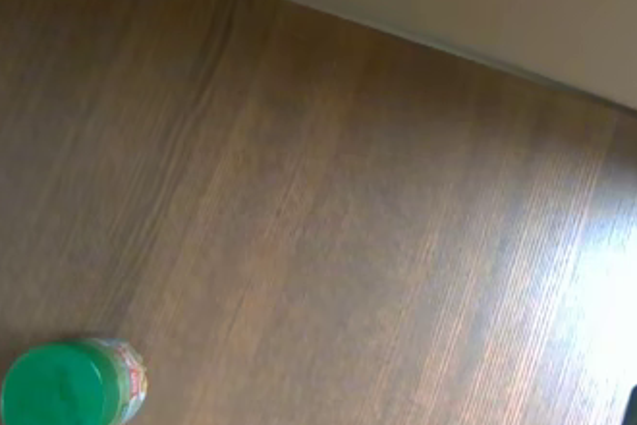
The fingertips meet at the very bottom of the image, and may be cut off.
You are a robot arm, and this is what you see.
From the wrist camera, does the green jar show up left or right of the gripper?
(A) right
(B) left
B
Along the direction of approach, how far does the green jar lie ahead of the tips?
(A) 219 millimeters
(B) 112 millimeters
A
